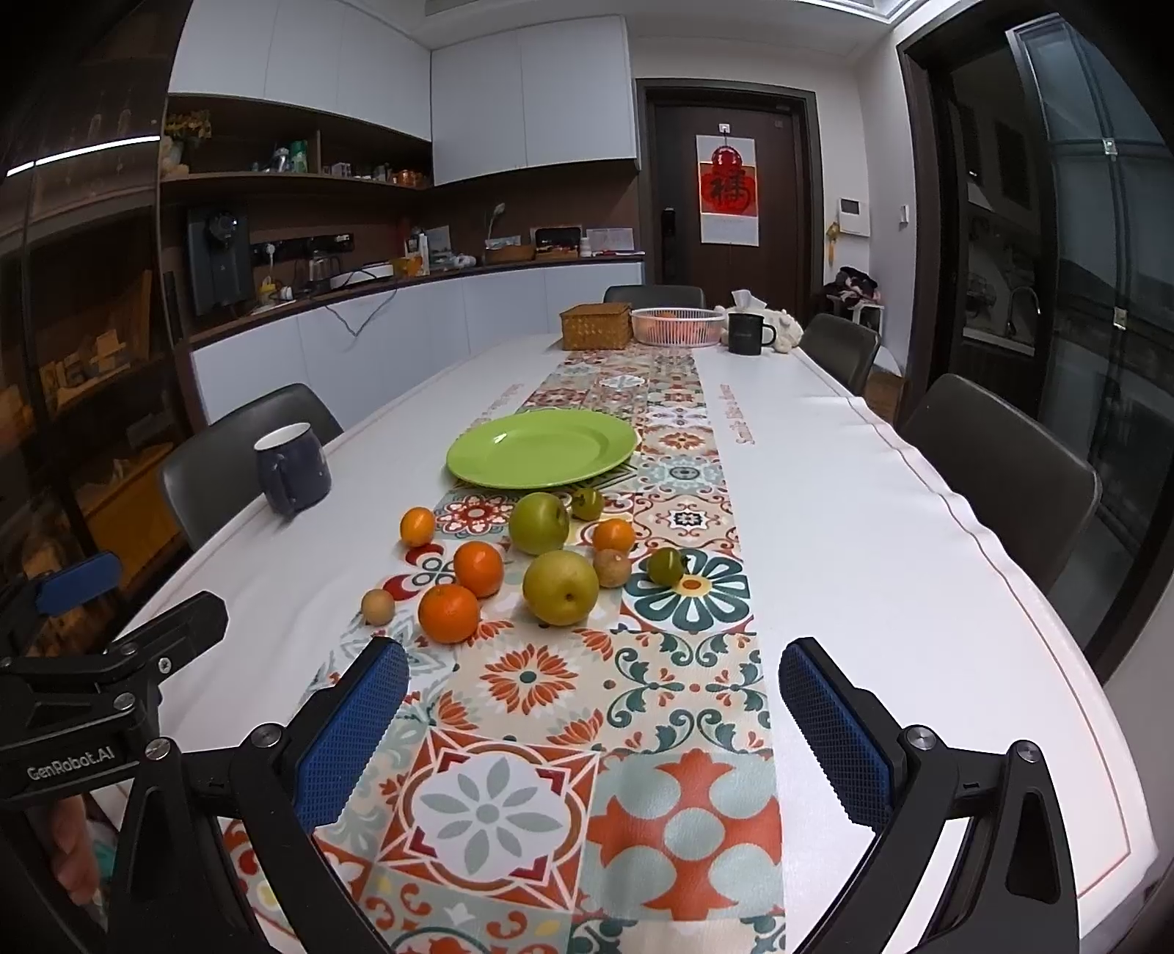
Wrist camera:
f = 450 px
**Question:** Would the dark blue glazed ceramic mug need a longer hook than the green apple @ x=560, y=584 to pull it in to the camera?
**Answer:** Yes.

**Question:** If the photo were rotated 180 degrees, would the dark blue glazed ceramic mug be to the right or left of the green apple?
**Answer:** Right.

**Question:** Would it be incorrect to say the dark blue glazed ceramic mug sits farther from the lens than the green apple?
**Answer:** No.

**Question:** To grab the dark blue glazed ceramic mug from the side while staying clear of the green apple, approach from its left or right side, camera's view?
**Answer:** Left.

